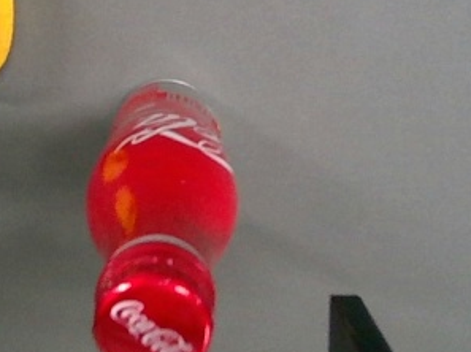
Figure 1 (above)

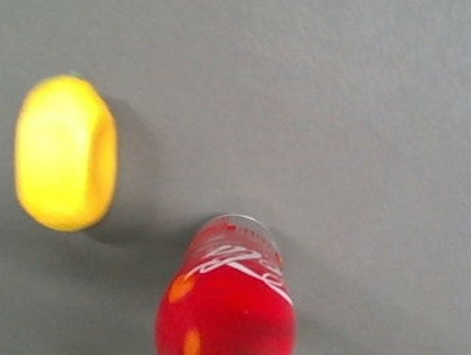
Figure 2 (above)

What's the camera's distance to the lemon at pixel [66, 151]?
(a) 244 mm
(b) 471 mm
a
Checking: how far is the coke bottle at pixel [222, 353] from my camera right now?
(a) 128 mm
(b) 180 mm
a
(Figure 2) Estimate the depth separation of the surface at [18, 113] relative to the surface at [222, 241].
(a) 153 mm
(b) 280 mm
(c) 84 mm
c
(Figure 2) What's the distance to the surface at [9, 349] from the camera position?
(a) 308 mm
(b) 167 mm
a
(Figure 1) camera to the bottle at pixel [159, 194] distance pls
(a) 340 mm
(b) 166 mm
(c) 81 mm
b
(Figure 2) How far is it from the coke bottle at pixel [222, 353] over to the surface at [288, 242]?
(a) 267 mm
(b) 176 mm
b
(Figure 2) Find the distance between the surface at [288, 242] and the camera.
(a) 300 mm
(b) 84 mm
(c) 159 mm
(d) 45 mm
a
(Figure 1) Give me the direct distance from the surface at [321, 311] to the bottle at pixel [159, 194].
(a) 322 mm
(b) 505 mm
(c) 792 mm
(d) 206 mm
d
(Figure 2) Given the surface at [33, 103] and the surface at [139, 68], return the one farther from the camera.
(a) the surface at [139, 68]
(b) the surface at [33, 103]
a
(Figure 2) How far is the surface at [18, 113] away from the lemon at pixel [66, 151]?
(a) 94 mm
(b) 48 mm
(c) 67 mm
c
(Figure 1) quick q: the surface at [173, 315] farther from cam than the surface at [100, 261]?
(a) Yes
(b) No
b
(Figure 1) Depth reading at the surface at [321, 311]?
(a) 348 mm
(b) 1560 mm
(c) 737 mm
a
